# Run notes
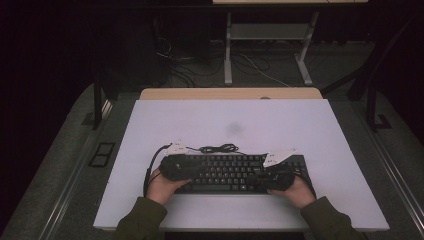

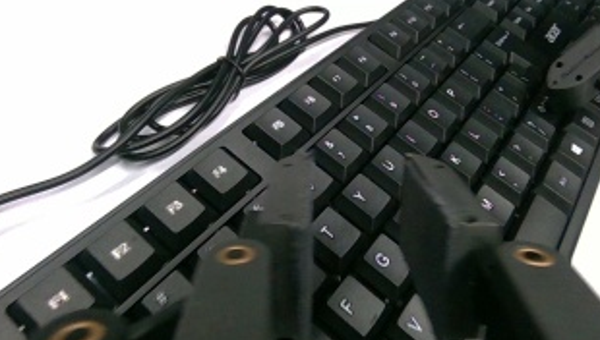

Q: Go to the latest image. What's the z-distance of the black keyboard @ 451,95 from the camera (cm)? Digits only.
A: 18.5
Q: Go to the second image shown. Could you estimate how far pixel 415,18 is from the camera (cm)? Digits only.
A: 21.2
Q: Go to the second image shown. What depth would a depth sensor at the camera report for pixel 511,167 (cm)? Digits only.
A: 16.7
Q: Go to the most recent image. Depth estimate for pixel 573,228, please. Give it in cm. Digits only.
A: 16.1
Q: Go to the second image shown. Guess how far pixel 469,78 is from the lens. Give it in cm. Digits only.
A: 19.4
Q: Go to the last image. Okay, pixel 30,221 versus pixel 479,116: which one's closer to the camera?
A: pixel 30,221
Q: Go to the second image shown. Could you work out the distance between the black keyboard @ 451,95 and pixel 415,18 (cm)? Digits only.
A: 5.3
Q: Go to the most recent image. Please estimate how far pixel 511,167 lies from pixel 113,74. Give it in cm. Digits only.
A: 17.3
